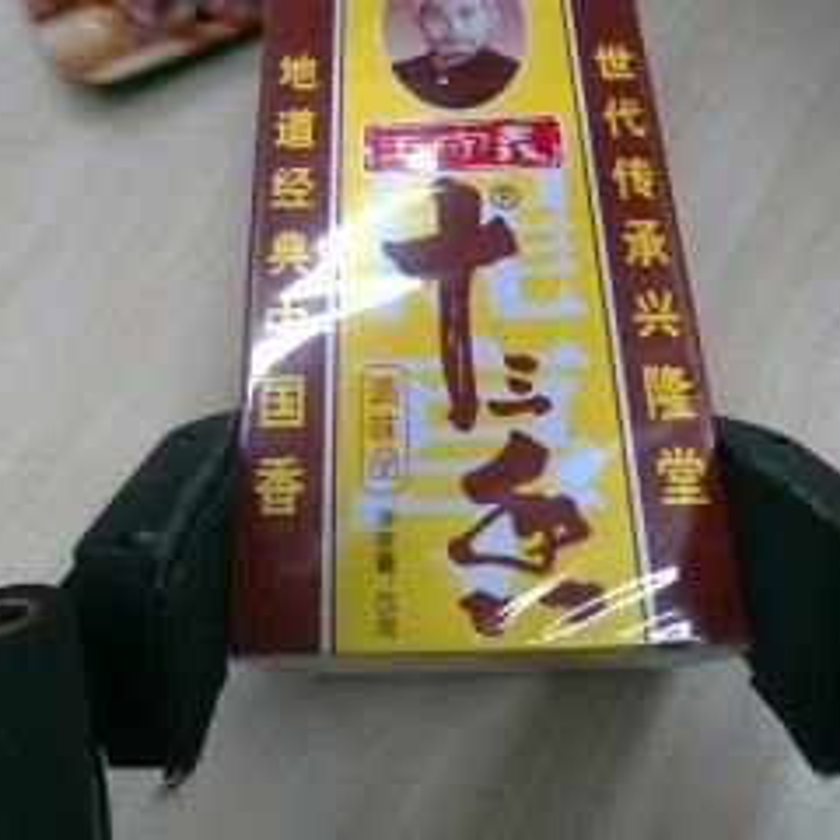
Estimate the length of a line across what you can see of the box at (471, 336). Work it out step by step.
Real span ≈ 5.1 cm
Edge pixels: (250, 336), (698, 336)
Span in pixels = 698 − 250 = 448 px
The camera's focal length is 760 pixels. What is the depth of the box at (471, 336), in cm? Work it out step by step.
Depth = focal length × real span ÷ span in pixels = 760 × 5.1 ÷ 448 = 8.7 cm
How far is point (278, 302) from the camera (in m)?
0.09
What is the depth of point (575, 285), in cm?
8.9
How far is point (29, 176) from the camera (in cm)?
15.7
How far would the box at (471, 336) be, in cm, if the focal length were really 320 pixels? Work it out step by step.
Depth = focal length × real span ÷ span in pixels = 320 × 5.1 ÷ 448 = 3.6 cm
